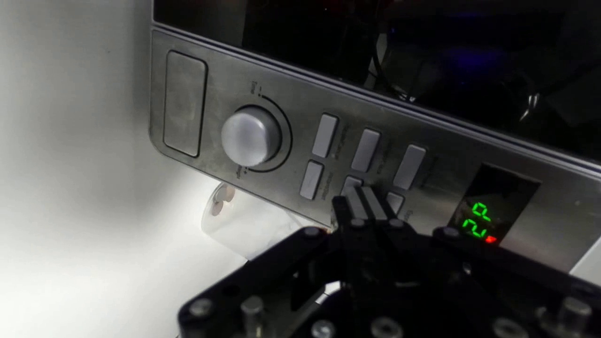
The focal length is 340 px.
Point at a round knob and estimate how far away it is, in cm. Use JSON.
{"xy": [251, 136], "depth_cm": 18.6}
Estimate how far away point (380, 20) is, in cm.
15.6
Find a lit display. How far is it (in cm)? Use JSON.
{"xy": [492, 202], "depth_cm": 16.1}
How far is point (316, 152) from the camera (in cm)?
18.6
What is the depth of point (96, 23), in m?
0.185
